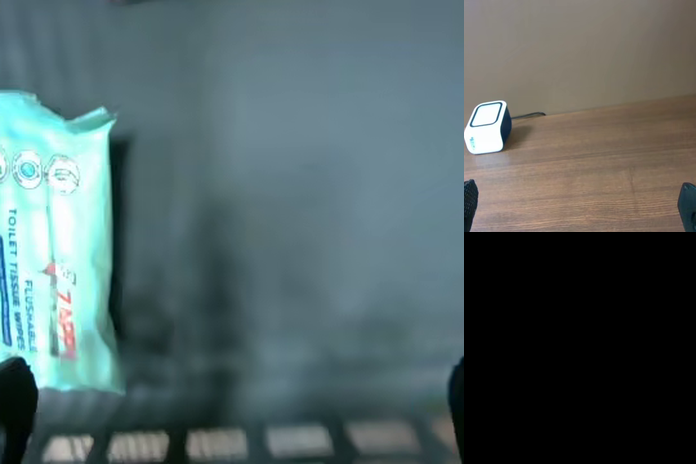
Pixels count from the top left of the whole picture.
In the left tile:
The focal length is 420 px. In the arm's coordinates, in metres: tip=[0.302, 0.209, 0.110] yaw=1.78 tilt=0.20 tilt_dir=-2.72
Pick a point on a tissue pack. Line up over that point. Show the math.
Tissue pack: pixel (26, 232)
Where the gripper would land: (254, 257)
Offset right in the picture ≈ -0.087 m
Offset up in the picture ≈ 0.015 m
Picture right, in the arm's axes = (cos(yaw), sin(yaw)) = (cos(1.78), sin(1.78)) = (-0.208, 0.978)
Picture up, in the arm's axes = (-sin(yaw), cos(yaw)) = (-0.978, -0.208)
Move = offset right × picture right + offset up × picture up = -0.087 × (-0.208, 0.978) + 0.015 × (-0.978, -0.208) = (0.003, -0.088) m
Target = tip + move = (0.302, 0.209) + (0.003, -0.088) = (0.305, 0.121) m
Length of the move = √(0.003² + (-0.088)²) = 0.088 m
Already lined up (within 0.02 m)? 0.088 ≥ 0.02, so no
